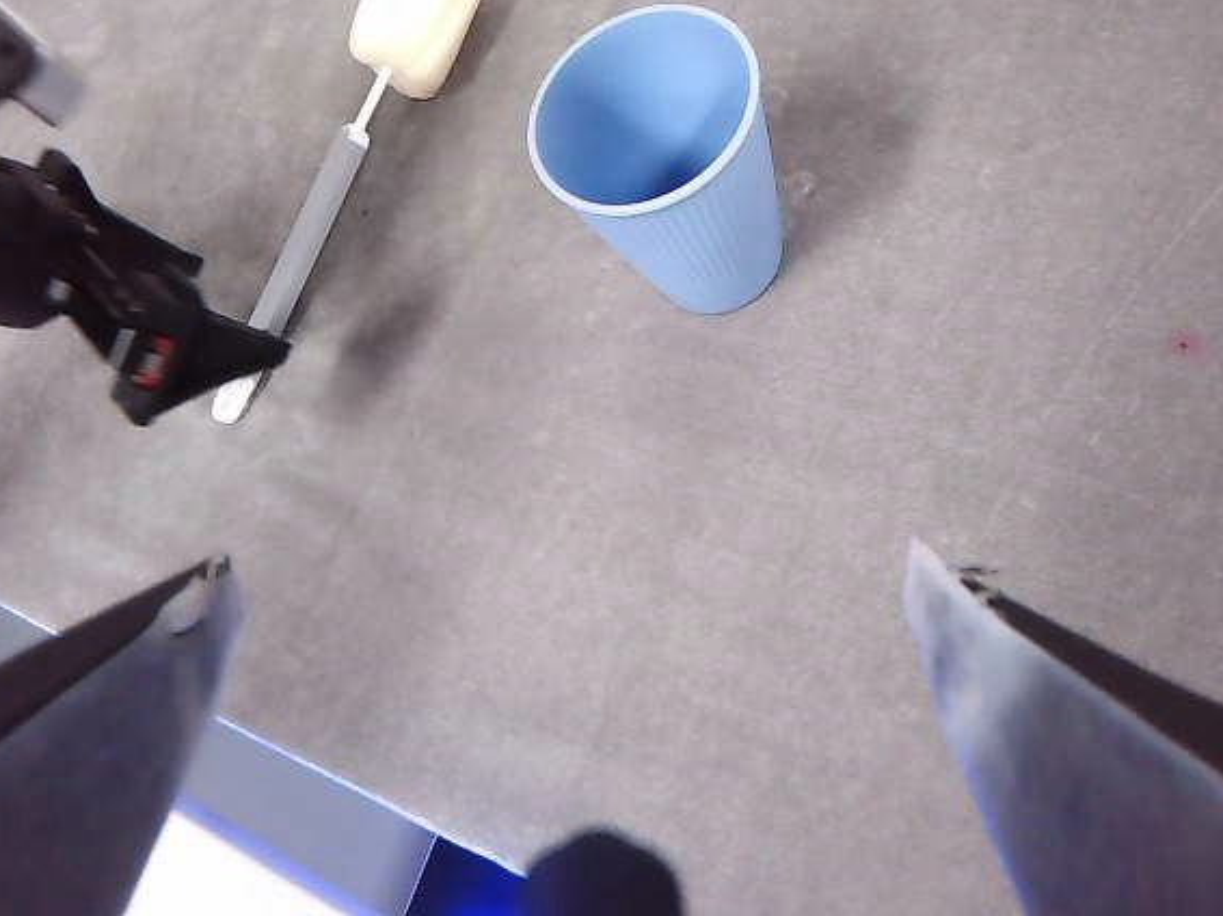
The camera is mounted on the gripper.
The physical width of the cup comes out to 78 mm.
Between the brush and the cup, the one that comes first in depth is the cup.
The longest side of the cup is approximately 114 mm.
